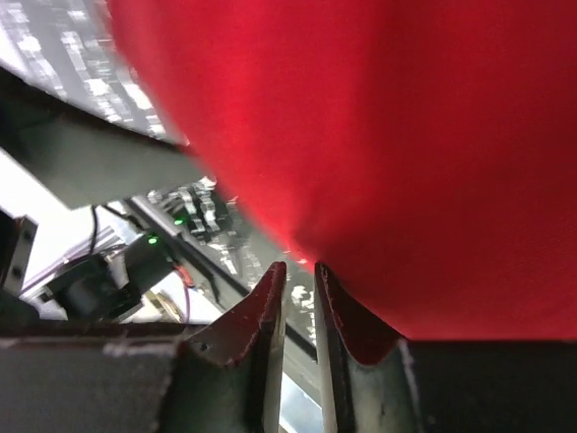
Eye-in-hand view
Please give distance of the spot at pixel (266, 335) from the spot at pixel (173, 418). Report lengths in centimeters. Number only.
4.8

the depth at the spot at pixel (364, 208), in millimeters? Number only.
123

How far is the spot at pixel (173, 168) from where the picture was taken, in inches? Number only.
7.4

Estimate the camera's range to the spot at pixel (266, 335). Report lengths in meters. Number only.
0.082

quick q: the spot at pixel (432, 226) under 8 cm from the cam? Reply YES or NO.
NO

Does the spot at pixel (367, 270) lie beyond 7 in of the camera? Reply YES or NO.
NO

